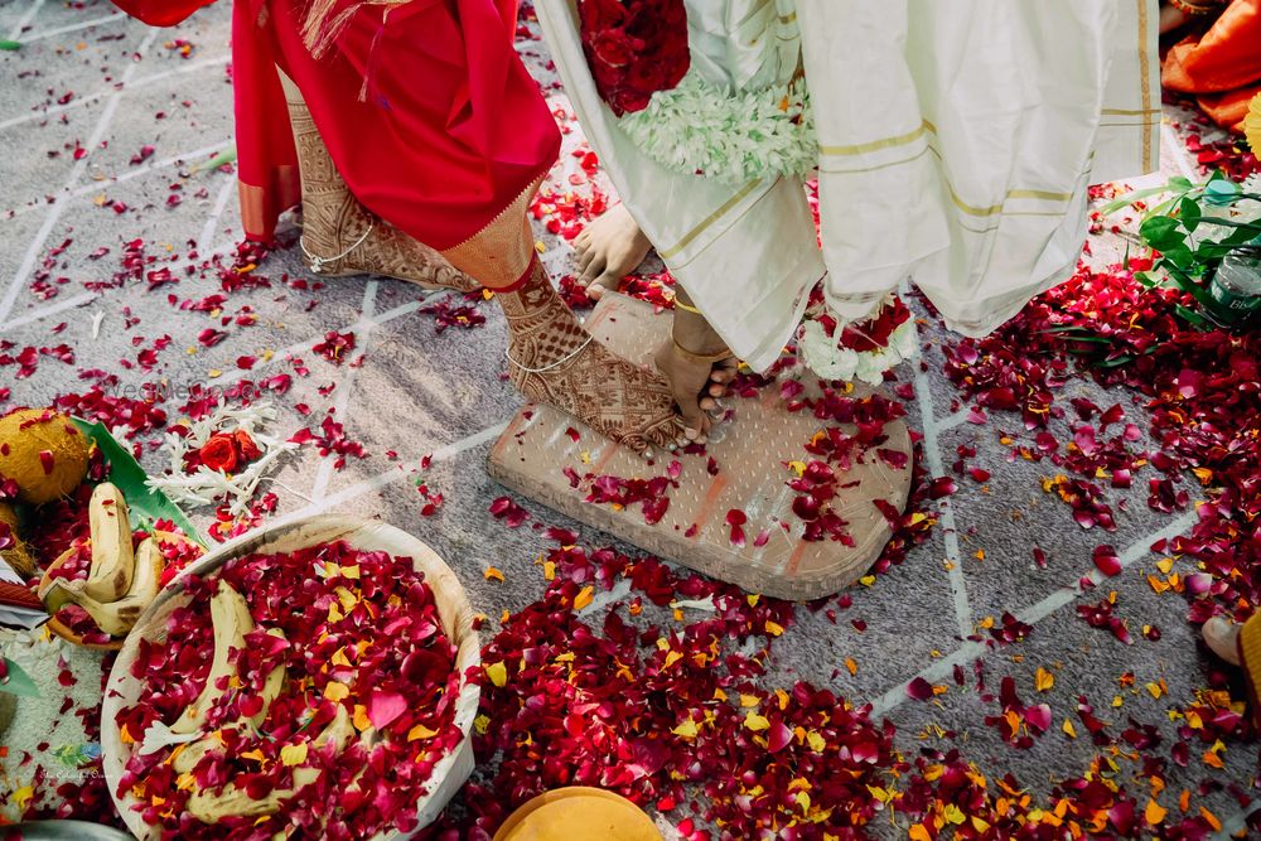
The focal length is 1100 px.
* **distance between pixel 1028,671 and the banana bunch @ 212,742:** 78 cm
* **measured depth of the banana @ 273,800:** 93 cm
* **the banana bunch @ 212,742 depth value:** 96 cm
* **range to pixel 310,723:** 97 cm
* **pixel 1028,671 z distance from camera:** 111 cm
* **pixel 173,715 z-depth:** 98 cm
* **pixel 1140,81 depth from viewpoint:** 94 cm
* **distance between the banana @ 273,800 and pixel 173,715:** 13 cm
